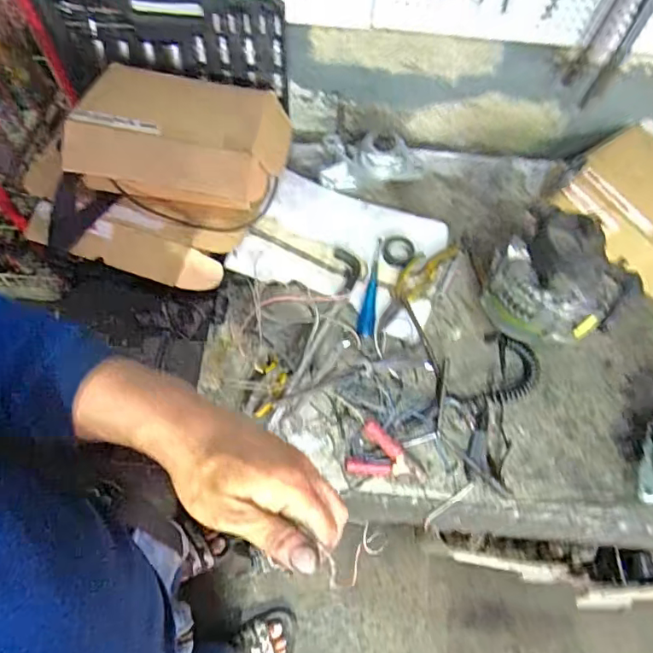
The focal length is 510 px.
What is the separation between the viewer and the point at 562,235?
67.3 centimetres

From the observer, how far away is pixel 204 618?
117.0 cm

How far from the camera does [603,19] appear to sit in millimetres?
794

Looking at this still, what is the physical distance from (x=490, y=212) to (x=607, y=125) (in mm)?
288

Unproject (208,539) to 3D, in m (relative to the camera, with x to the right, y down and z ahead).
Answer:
(-0.276, 0.497, 1.202)

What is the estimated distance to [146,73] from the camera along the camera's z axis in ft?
2.81

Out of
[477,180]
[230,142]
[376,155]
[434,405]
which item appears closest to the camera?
[230,142]

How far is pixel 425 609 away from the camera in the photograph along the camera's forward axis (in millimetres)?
1171

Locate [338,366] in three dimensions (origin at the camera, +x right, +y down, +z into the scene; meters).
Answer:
(0.020, 0.066, 0.852)

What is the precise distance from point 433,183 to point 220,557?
3.146 feet

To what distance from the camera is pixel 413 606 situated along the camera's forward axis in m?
1.17

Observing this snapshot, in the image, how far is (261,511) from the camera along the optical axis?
1.059 feet

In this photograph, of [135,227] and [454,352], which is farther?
[454,352]

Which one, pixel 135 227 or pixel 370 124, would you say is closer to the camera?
pixel 135 227

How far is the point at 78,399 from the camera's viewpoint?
33.3cm

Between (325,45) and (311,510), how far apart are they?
853mm

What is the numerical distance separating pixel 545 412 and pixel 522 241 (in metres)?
0.28

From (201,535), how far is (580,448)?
834 millimetres

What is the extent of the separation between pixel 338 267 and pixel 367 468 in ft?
1.15

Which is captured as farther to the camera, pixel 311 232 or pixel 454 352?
pixel 311 232

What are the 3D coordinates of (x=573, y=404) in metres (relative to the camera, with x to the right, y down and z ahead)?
(0.402, 0.127, 0.840)

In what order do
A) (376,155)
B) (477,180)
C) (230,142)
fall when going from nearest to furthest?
(230,142) → (376,155) → (477,180)

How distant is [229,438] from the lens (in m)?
0.34
